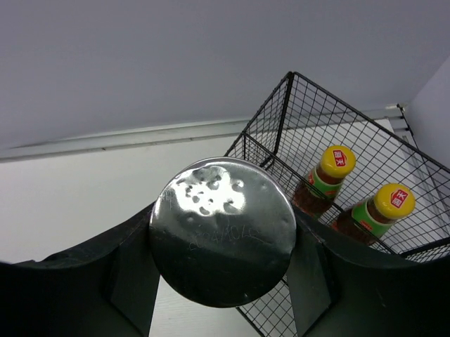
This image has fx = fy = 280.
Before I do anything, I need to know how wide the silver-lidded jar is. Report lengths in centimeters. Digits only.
5.8

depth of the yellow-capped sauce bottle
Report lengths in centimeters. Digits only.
29.3

